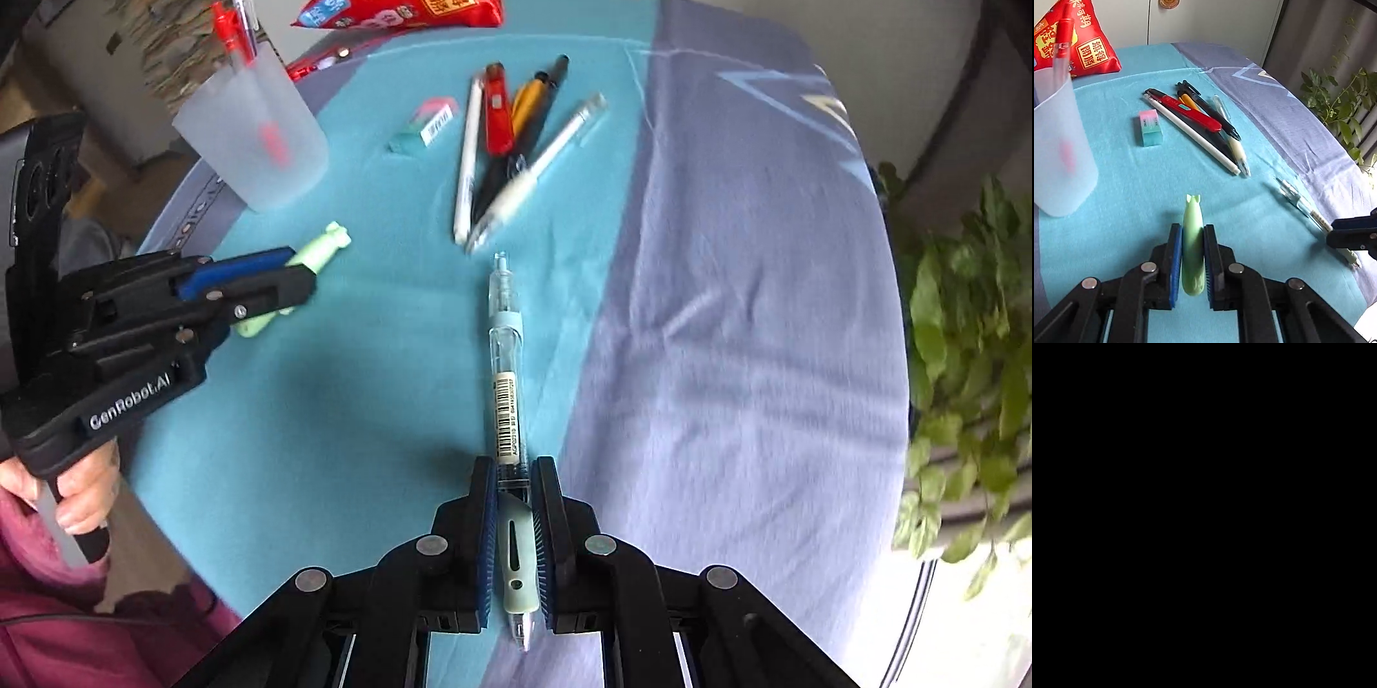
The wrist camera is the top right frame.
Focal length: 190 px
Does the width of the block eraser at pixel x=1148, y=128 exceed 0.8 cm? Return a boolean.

true

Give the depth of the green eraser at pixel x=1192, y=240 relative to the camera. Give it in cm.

11.1 cm

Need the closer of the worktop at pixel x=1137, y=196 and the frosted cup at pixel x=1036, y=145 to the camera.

the frosted cup

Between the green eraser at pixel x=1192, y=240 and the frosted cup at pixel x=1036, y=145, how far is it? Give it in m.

0.106 m

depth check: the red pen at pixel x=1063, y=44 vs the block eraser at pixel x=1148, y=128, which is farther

the block eraser

